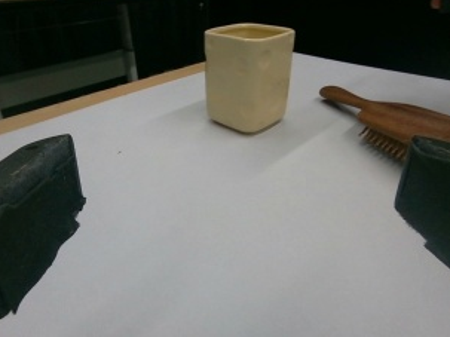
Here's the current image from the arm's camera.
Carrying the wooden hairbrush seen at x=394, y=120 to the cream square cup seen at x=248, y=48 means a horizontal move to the left in the frame.
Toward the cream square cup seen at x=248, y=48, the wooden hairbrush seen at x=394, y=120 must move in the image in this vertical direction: up.
